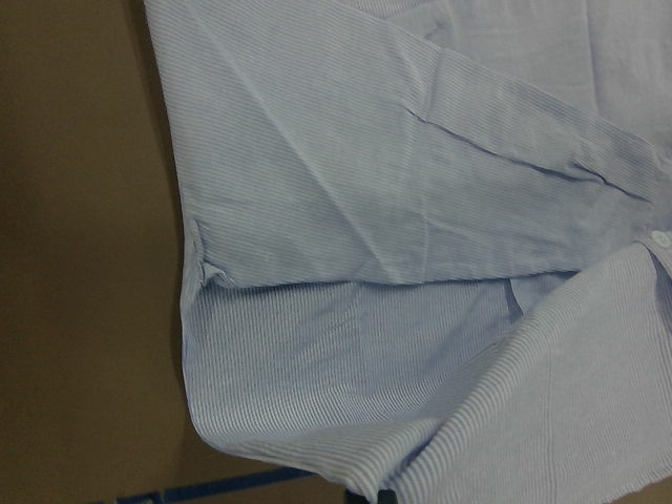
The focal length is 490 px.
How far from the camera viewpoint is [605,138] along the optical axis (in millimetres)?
427

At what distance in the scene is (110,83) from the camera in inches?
11.97

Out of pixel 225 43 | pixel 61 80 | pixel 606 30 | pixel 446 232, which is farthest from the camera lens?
pixel 606 30

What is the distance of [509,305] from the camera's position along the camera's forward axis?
400 mm

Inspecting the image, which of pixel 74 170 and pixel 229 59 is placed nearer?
pixel 74 170

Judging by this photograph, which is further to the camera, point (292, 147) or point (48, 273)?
point (292, 147)

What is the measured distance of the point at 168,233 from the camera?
322 millimetres

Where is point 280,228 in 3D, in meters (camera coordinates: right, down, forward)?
(-0.039, -0.019, 0.342)

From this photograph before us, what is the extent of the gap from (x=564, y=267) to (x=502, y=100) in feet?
0.49

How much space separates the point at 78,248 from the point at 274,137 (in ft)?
0.48

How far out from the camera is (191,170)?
320 mm

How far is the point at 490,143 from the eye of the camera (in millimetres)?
389

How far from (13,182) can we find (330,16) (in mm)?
232

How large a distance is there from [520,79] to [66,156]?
339mm

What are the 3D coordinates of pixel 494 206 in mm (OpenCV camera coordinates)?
(126, -39, 390)

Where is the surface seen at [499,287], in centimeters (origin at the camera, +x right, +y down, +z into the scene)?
(13.2, 2.6, 39.6)

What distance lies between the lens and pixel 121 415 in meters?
0.32

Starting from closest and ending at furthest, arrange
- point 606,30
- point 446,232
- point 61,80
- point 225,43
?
point 61,80 < point 225,43 < point 446,232 < point 606,30

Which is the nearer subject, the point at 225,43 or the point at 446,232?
the point at 225,43

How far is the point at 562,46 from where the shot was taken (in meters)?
0.41

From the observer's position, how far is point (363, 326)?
36.4cm

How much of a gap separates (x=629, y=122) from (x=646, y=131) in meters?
0.02

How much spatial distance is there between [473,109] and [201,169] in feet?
0.70
